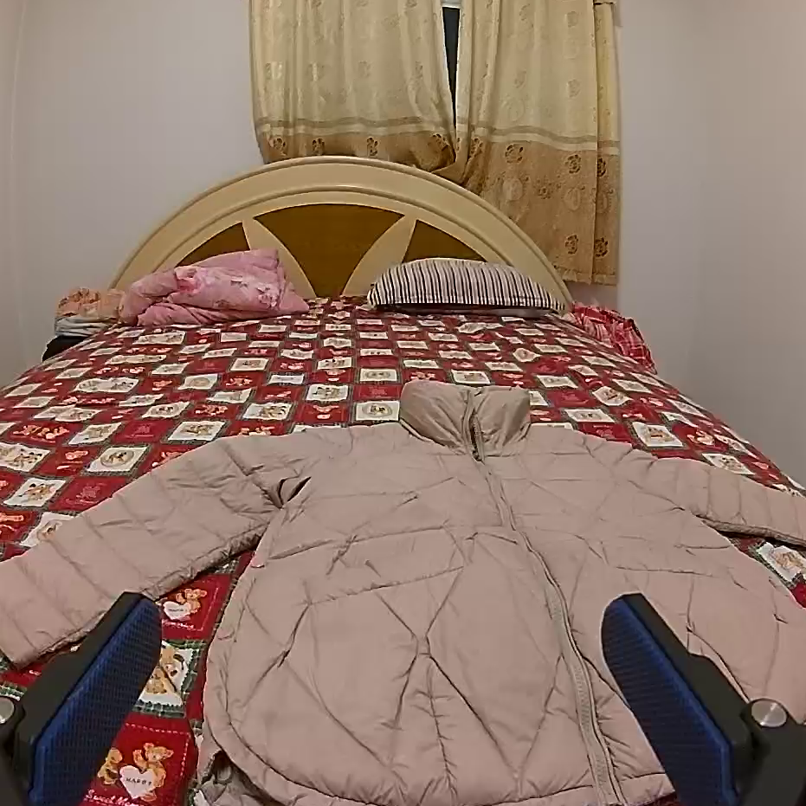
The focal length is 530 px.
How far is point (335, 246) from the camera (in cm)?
183.8
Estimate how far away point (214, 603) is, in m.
0.428
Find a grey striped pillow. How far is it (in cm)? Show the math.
Position in the image: (443, 281)
Edges: (374, 281), (544, 288)
Size in the image = sqrt((544 - 374)^2 + (288 - 281)^2) = 170 px
Physical size ≈ 52.6 cm
Distance from the camera = focal length * physical size / size in the image = 530 * 52.6 / 170 = 164.0 cm
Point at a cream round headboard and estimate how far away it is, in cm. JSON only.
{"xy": [338, 222], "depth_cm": 180.2}
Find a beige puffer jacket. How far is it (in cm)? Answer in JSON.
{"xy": [405, 668], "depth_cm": 29.7}
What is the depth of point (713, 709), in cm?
6.4
